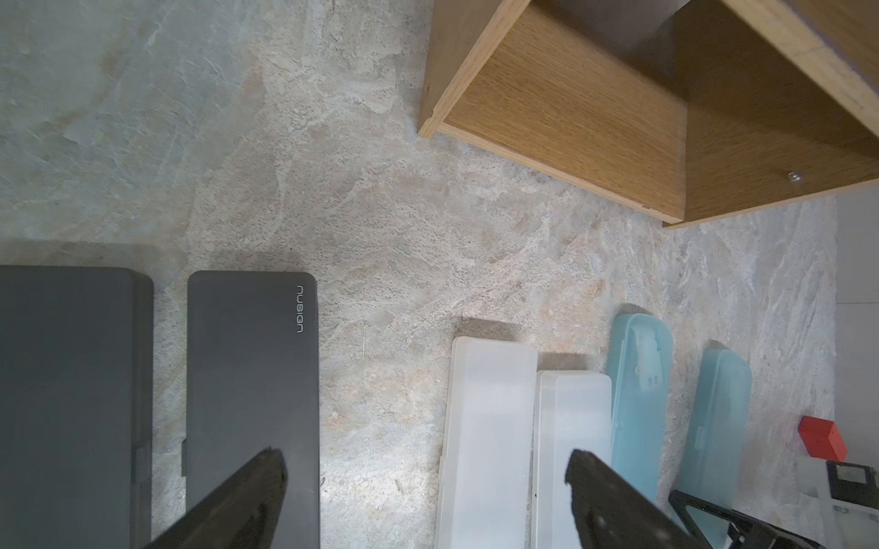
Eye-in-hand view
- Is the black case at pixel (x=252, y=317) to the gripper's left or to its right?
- left
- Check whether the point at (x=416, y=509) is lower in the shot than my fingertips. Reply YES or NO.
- YES
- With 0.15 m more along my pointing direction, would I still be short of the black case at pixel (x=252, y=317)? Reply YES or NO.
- NO
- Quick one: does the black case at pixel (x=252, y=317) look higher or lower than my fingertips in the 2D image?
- higher
